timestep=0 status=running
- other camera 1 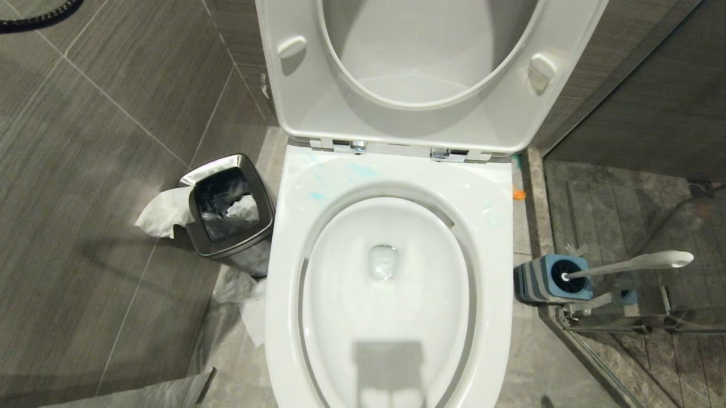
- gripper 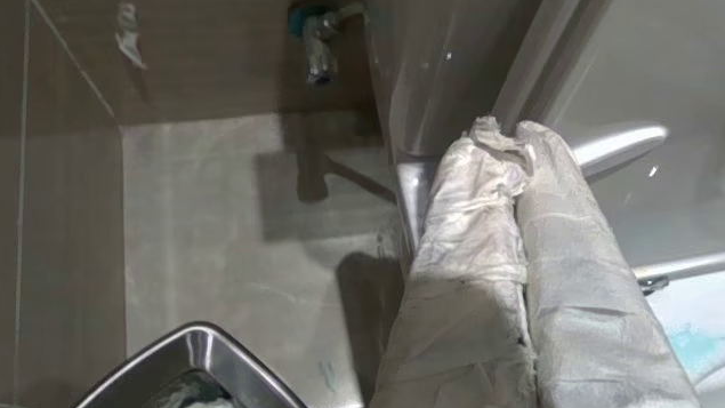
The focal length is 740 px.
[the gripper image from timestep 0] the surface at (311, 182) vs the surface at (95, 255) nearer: the surface at (95, 255)
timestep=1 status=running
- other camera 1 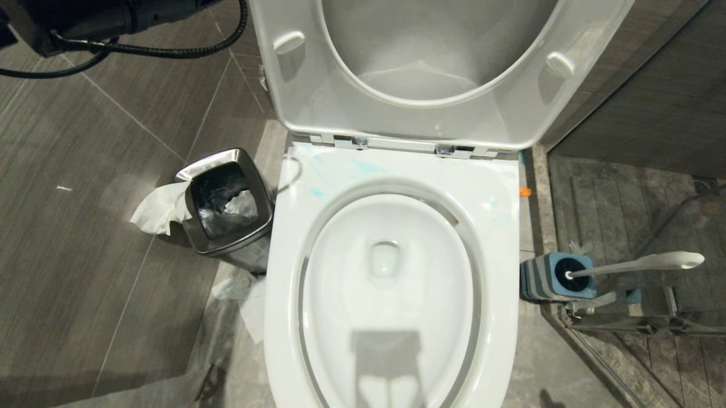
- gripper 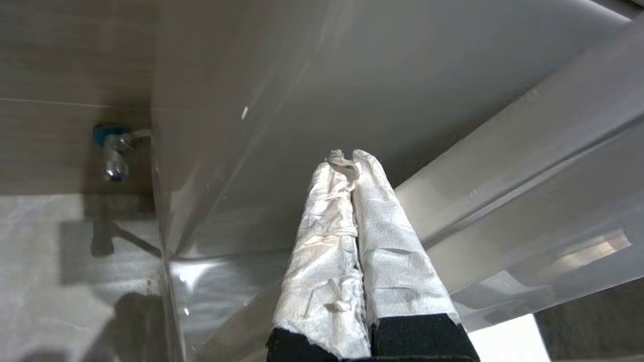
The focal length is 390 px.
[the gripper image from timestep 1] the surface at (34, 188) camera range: 60.8 cm
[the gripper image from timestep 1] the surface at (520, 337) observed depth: 42.0 cm
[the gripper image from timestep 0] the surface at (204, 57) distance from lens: 76.5 cm
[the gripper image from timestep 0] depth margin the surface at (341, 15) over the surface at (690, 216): 34.6 cm
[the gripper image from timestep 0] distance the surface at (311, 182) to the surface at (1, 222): 38.8 cm
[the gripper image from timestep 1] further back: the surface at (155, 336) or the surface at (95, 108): the surface at (155, 336)
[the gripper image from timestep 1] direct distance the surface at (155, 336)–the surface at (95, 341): 8.7 cm
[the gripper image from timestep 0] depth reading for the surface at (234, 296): 83.4 cm
